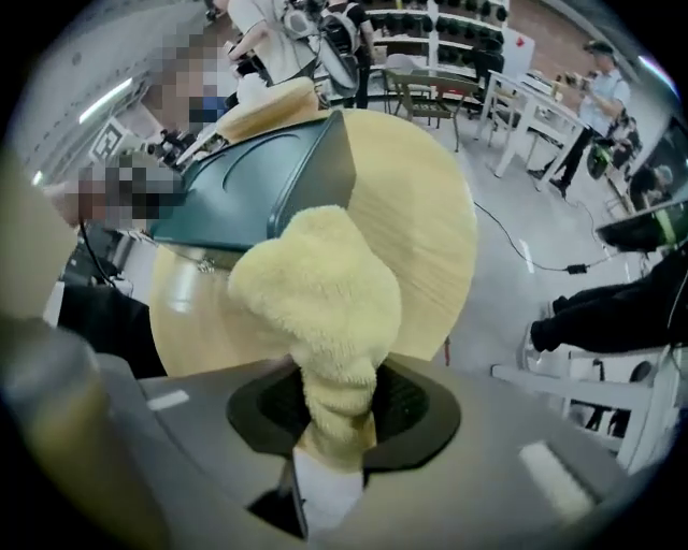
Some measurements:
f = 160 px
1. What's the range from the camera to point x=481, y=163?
110.7 cm
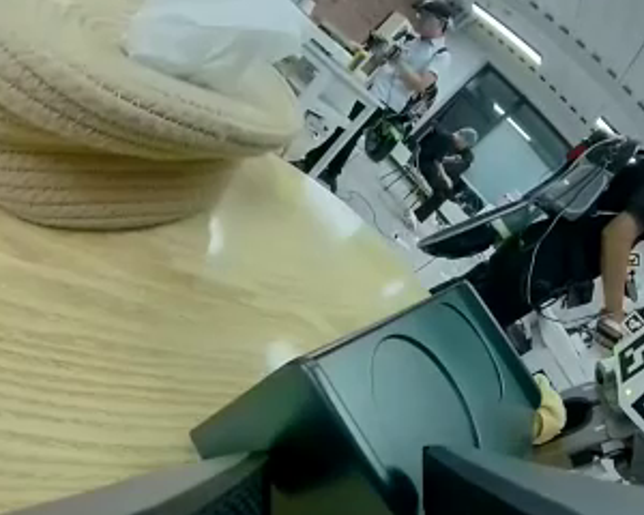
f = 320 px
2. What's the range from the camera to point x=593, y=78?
292.6 cm
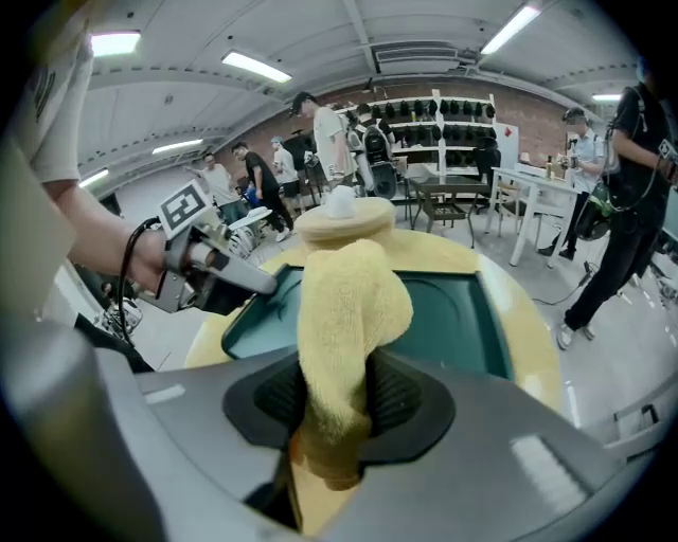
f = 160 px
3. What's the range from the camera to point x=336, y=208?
31.1 cm
